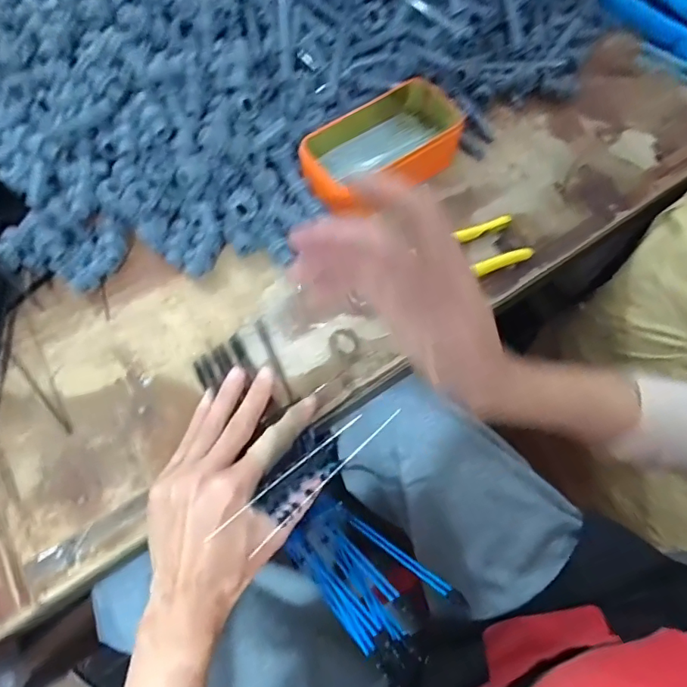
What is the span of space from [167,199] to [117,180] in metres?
0.042

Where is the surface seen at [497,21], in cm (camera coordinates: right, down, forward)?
(15.6, -32.6, 48.6)

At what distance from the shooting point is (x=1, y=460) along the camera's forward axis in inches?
14.06

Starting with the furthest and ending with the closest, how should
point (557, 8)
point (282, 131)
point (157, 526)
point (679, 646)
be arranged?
point (557, 8), point (282, 131), point (157, 526), point (679, 646)

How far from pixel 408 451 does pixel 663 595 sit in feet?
0.830

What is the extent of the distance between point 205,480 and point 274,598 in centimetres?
17.2

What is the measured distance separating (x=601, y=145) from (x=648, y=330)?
18.8 cm

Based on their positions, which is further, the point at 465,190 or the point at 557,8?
the point at 557,8

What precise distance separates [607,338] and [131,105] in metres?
0.509

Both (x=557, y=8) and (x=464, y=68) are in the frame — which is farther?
(x=557, y=8)

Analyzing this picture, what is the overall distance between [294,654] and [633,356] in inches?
16.91

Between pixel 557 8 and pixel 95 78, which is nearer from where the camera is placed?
pixel 95 78

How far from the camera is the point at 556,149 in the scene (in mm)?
478

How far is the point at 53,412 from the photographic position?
370mm

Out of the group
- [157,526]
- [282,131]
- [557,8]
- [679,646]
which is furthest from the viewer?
[557,8]

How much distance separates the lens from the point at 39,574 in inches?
12.94

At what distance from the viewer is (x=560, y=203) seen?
0.453 meters

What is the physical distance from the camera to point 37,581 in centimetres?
32.7

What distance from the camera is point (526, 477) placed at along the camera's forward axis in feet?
1.528

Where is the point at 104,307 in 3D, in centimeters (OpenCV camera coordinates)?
(-20.3, -3.0, 40.7)

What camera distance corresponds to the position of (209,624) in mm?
305

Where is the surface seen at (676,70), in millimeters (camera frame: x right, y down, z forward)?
(328, -268, 471)

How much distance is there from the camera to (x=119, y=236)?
0.419 m
